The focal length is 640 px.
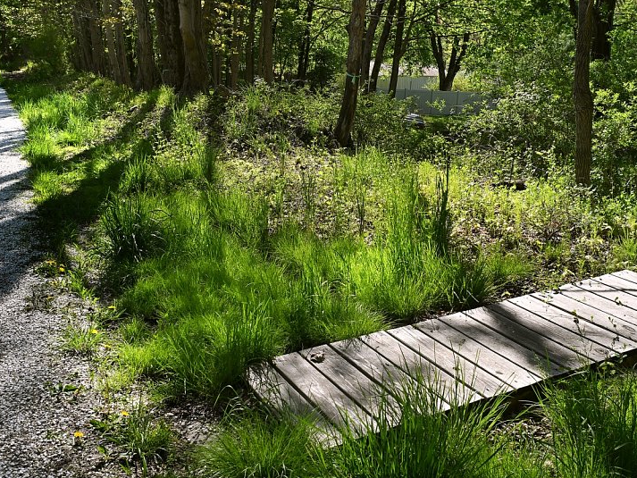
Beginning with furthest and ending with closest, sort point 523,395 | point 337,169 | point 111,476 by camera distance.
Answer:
point 337,169 → point 523,395 → point 111,476

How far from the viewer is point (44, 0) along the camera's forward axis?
27.6 metres

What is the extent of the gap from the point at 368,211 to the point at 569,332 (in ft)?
9.49

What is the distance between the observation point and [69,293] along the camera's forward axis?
491 centimetres

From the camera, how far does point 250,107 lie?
1163cm

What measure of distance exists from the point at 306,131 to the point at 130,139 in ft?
9.48

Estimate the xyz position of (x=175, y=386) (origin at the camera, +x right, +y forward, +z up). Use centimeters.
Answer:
(-78, 358, -80)

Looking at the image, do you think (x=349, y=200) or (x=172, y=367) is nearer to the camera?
(x=172, y=367)

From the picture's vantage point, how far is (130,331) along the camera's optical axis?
421 centimetres

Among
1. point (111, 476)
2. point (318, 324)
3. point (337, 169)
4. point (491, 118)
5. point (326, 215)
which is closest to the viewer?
point (111, 476)

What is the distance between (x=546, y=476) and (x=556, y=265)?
3093 mm

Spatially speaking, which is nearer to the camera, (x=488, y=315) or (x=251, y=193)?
(x=488, y=315)

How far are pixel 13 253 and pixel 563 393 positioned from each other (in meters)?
4.67

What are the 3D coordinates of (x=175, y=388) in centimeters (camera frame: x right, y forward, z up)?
(-78, 358, -81)

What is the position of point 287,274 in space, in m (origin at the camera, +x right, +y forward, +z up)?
(-0.24, 5.12, -0.28)

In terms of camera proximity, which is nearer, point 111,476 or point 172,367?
point 111,476

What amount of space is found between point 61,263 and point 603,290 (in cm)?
437

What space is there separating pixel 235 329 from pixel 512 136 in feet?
32.8

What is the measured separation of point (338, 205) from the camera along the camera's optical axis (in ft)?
21.8

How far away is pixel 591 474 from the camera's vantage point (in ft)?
8.32

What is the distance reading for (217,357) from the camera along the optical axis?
3.63 meters

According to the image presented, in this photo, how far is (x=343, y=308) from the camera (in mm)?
4320

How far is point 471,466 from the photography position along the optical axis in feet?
8.50
